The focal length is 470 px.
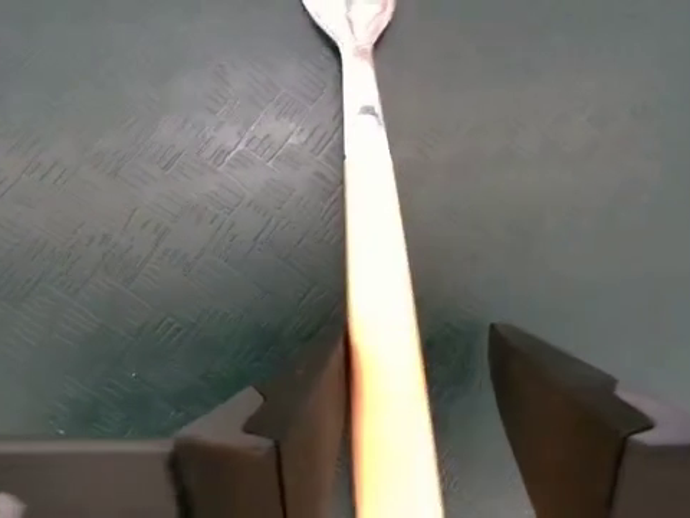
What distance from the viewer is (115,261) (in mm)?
107

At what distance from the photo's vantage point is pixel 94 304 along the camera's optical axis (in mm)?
106

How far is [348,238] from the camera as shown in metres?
0.11

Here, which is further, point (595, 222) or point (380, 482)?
point (595, 222)

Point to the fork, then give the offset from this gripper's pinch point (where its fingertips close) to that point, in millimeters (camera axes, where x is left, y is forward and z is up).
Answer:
(374, 274), offset (10, -10, 17)

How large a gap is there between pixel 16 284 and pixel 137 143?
1.58 inches

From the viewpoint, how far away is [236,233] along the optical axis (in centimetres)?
11.0

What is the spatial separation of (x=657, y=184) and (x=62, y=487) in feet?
0.47

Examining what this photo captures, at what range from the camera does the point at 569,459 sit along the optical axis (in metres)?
0.07

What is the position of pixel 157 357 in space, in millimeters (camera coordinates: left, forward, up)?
(42, 107, -22)

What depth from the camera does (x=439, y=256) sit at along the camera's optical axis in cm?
11.5

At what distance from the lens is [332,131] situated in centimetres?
11.3

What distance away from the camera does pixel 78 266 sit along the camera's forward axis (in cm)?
10.6

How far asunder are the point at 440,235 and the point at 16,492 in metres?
0.10

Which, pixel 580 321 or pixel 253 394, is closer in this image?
pixel 253 394

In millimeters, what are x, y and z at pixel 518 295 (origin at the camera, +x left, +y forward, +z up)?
(-44, 117, -9)
